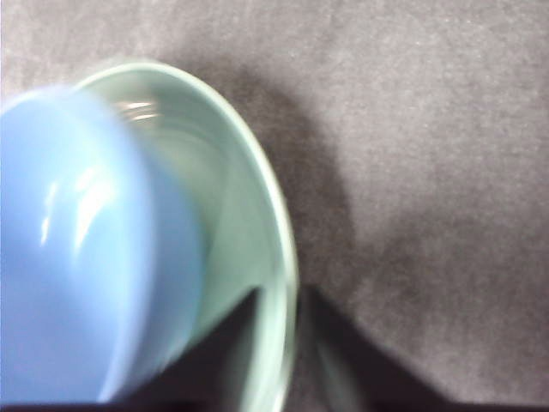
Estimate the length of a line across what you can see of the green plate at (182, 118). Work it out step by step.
Real size ≈ 13.0 cm
Opposite edges: (145, 62), (288, 380)
Apparent size = sqrt((288 - 145)^2 + (380 - 62)^2) = 349 px
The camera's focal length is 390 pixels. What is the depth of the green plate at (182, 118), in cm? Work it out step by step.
Depth = focal length * real size / apparent size = 390 * 13.0 / 349 = 14.5 cm
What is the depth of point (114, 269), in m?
0.16
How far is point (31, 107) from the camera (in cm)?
16.4
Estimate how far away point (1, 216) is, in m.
0.17
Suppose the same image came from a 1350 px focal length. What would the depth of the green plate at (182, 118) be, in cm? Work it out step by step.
Depth = focal length * real size / apparent size = 1350 * 13.0 / 349 = 50.3 cm
